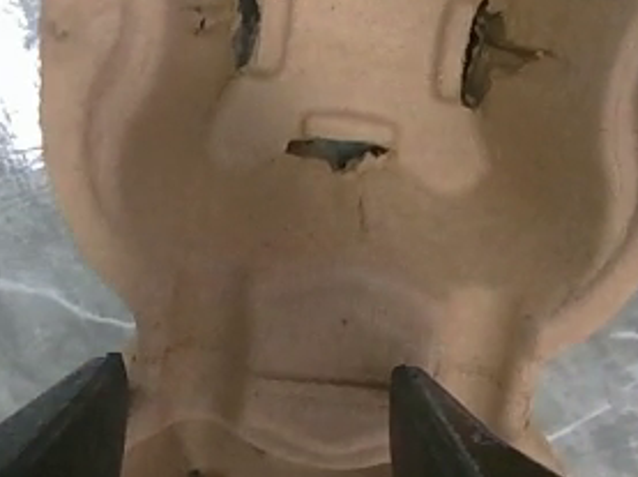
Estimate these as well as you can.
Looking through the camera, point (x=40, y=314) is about 0.217 m away.
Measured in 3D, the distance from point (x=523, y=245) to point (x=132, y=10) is 0.080 m.
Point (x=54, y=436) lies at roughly 0.105 m from the camera.
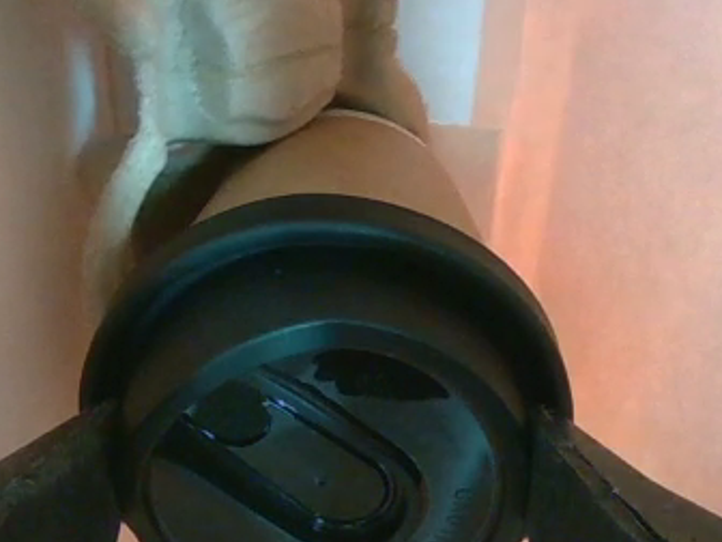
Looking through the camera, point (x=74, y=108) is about 0.224 m away.
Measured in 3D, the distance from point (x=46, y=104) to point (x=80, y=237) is 0.039 m.
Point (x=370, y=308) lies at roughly 0.124 m from the camera.
